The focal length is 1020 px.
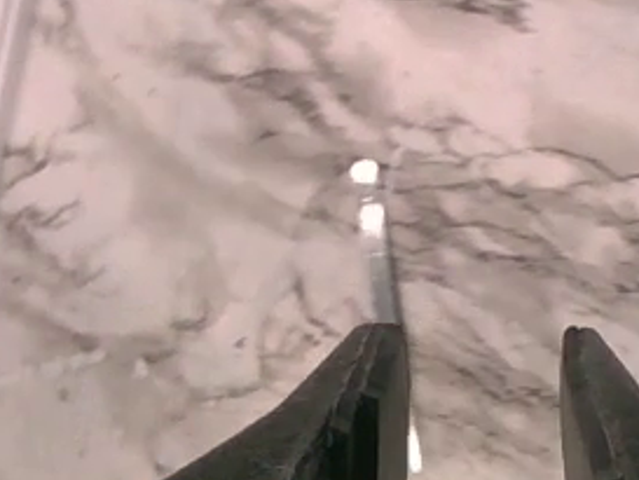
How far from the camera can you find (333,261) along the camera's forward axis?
410 millimetres

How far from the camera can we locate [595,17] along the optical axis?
1.221 ft

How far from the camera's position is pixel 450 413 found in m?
0.387

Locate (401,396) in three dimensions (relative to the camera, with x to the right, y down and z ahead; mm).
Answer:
(12, 22, 142)

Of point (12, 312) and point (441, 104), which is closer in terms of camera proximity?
point (441, 104)

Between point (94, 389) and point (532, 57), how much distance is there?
0.228m

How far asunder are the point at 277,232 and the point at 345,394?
30.9 centimetres

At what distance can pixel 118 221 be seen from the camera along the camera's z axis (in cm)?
45.1

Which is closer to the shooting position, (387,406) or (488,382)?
(387,406)

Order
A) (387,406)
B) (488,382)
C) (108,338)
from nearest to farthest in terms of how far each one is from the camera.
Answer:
(387,406) → (488,382) → (108,338)

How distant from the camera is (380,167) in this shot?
40.4cm

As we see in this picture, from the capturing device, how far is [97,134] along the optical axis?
45.8 centimetres

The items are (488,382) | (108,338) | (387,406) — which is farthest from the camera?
(108,338)

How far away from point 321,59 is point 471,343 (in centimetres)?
12.9

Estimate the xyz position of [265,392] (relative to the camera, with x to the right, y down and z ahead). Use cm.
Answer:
(-2.0, 6.1, 41.9)

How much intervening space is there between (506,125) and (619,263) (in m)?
0.069

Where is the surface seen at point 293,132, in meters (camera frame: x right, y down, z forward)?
(-0.009, -0.044, 0.420)

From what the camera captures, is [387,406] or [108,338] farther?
[108,338]

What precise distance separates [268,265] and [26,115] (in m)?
0.133

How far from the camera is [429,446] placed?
39.0 centimetres

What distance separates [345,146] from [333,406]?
0.306 m

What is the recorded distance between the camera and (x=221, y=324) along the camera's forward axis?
0.429 m

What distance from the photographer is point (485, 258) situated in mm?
385
